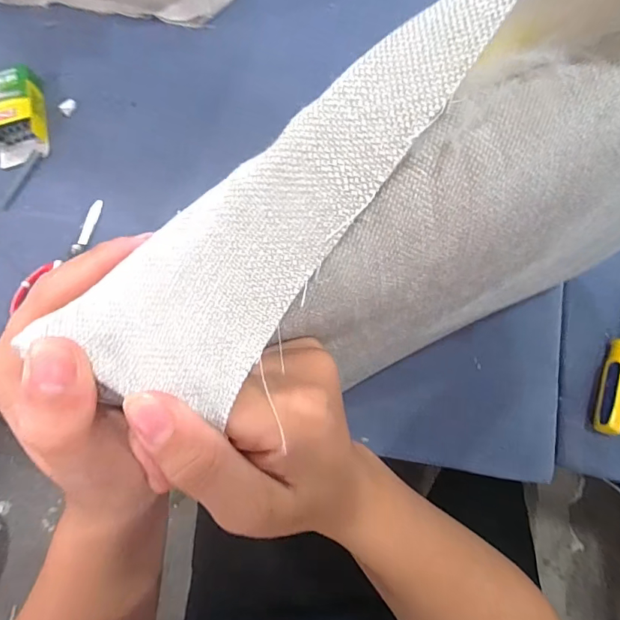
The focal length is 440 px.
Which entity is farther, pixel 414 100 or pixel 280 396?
pixel 280 396

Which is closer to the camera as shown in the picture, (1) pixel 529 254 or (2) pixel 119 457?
(2) pixel 119 457

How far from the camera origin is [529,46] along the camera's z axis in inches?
6.39

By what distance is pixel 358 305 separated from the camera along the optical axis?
19.8 centimetres

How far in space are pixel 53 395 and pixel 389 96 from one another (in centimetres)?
15.1

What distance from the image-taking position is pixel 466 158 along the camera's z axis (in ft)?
0.55

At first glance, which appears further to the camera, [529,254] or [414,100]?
[529,254]

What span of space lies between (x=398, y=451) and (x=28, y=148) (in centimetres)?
70.7

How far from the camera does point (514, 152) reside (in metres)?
0.17

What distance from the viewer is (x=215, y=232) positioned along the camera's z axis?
0.15m

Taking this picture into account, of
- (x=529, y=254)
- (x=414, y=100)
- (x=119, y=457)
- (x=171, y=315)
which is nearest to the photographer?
(x=414, y=100)

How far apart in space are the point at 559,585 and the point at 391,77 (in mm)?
1434

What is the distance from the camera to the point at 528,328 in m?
0.53

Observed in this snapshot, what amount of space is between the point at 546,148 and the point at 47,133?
2.512 ft

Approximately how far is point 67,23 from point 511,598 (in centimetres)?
105.1

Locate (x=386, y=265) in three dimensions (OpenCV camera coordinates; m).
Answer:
(0.033, -0.019, 0.182)

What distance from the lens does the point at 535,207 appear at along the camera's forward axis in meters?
0.19

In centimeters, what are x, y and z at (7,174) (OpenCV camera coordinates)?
(-45.4, -20.6, 70.9)

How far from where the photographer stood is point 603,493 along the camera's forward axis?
3.762ft

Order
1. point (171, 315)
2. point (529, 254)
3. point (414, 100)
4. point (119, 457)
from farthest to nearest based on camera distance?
point (529, 254) > point (119, 457) > point (171, 315) > point (414, 100)

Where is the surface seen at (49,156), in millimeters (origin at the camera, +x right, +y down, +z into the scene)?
(-400, -237, 719)

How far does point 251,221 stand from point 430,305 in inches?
5.59

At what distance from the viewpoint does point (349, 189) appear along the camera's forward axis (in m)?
0.15
